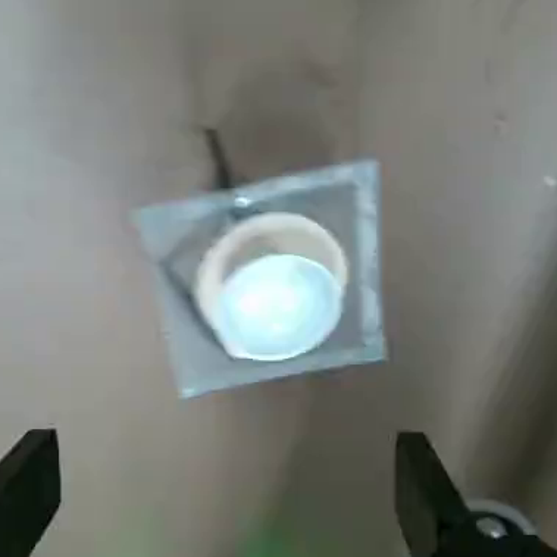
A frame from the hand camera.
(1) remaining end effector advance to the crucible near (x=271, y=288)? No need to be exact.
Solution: 15 cm or so.
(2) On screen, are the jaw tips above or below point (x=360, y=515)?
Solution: In the photo, the jaw tips are above point (x=360, y=515).
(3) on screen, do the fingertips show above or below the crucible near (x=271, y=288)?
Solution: The fingertips appear below the crucible near (x=271, y=288) in the 2D image.
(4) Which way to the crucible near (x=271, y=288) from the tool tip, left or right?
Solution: right
